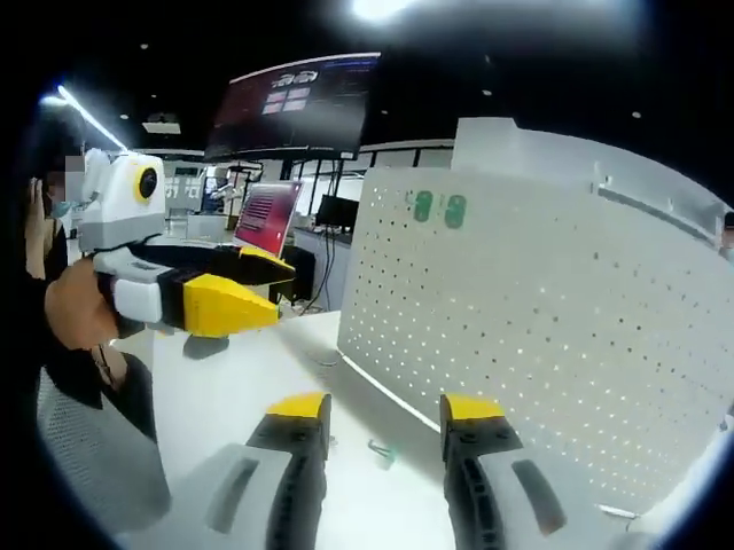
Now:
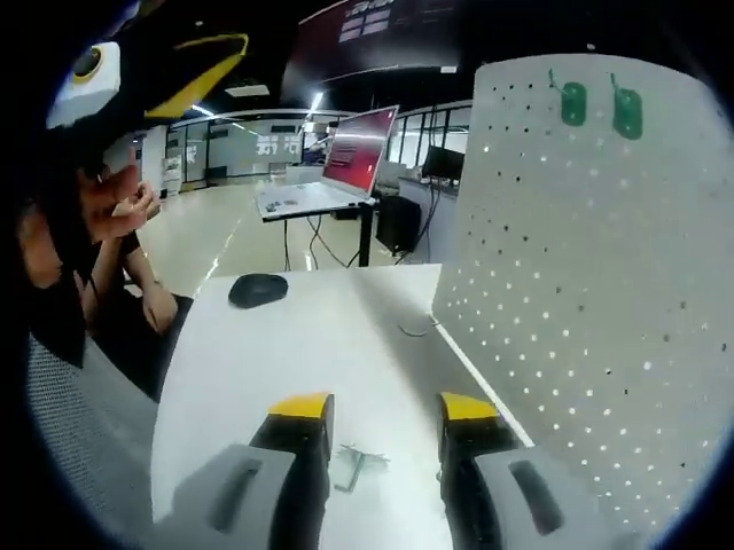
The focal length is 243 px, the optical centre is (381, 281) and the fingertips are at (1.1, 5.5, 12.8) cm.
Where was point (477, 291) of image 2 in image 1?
[366, 328]
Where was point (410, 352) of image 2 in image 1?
[327, 376]
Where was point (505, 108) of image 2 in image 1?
[380, 206]
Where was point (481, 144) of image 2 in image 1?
[363, 230]
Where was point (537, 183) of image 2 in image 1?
[398, 257]
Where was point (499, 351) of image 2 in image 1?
[388, 364]
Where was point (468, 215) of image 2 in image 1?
[356, 277]
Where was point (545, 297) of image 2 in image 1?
[407, 325]
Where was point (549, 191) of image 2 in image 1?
[405, 263]
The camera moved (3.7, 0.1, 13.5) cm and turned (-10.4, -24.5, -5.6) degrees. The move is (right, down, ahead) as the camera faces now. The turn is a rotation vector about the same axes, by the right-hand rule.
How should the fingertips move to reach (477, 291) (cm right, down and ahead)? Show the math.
Same point in image 1: (366, 328)
Lens distortion: small
With the camera's turn undone = (366, 328) rotated by (10.4, 24.5, 5.6) degrees = (471, 288)
Parallax in x = 471 - 477 = -6 px, too small to triangulate
Estimated depth: about 26.3 cm
Right of the camera: about 11.0 cm
Down from the camera: about 1.2 cm
From the fingertips = (right, down, depth) - fingertips = (11.0, 1.2, 26.3) - (1.1, 5.5, 12.8) = (9.9, -4.3, 13.5) cm
Is that point where the fingertips would close? no
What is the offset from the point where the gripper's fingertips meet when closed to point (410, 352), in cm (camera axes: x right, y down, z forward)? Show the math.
Same point in image 1: (327, 376)
Lens distortion: too large to triangulate
Estimated depth: about 30.1 cm
Right of the camera: about 3.6 cm
Down from the camera: about 9.1 cm
From the fingertips = (right, down, depth) - fingertips = (3.6, 9.1, 30.1) - (1.1, 5.5, 12.8) = (2.5, 3.6, 17.3) cm
Is that point where the fingertips would close? no
